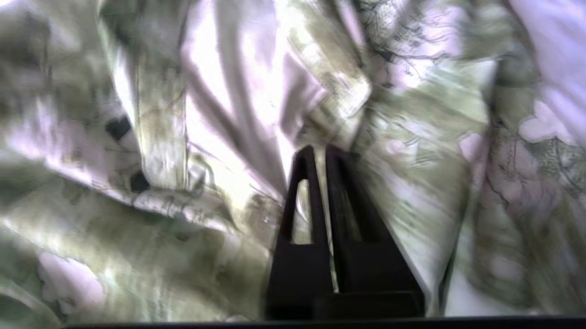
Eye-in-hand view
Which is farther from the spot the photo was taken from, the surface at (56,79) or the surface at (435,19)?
The surface at (435,19).
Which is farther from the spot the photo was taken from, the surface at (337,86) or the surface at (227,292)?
The surface at (337,86).
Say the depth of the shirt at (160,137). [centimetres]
21.0 cm.
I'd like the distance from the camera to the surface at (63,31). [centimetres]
23.1 cm.
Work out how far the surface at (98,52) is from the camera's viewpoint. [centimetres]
23.0 cm.
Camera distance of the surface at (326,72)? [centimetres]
22.2 cm.
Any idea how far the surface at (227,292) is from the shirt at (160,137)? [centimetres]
11.6 cm.
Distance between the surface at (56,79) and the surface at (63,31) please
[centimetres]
5.0 cm.
